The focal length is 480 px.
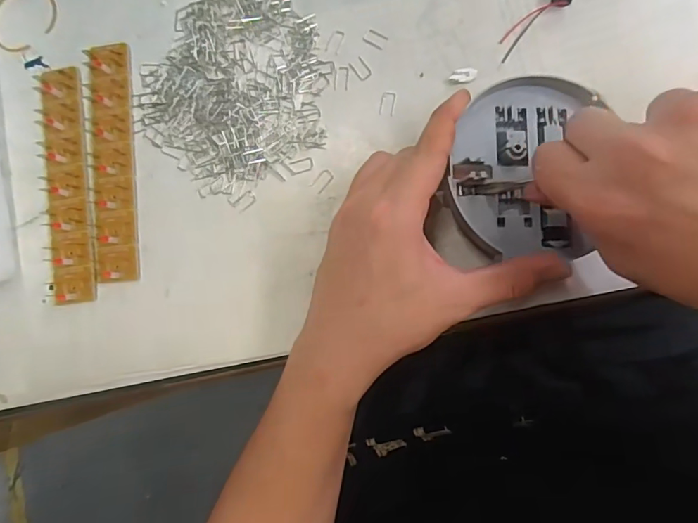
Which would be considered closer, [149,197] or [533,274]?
[533,274]

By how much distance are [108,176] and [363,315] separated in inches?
8.44

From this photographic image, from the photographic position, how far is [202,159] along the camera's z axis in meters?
0.33

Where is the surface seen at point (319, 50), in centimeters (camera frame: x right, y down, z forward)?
(-2.0, -14.2, 32.1)

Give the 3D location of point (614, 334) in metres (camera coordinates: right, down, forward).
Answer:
(0.226, 0.062, 0.405)

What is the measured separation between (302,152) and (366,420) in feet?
0.90

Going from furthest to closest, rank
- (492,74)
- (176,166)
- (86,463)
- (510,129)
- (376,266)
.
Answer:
(86,463), (176,166), (492,74), (510,129), (376,266)

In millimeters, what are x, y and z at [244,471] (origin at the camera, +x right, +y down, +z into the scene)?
(-64, 128, 294)

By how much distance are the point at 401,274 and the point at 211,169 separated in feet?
0.54

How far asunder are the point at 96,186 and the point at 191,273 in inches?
3.66

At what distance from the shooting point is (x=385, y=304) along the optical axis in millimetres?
239

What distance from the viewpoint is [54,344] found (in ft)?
1.08

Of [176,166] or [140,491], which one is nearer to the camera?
[176,166]

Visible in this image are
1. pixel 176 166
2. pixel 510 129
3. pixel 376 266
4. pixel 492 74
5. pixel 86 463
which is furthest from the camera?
pixel 86 463

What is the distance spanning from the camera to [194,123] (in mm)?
329

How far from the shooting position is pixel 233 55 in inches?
12.98

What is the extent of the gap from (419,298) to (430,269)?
1.6 centimetres

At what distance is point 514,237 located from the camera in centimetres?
26.8

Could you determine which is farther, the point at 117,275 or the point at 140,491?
the point at 140,491

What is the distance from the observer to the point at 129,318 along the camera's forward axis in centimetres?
32.4

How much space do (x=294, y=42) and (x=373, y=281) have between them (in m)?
0.18

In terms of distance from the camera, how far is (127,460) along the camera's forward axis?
111.3cm

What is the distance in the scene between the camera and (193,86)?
0.33 m
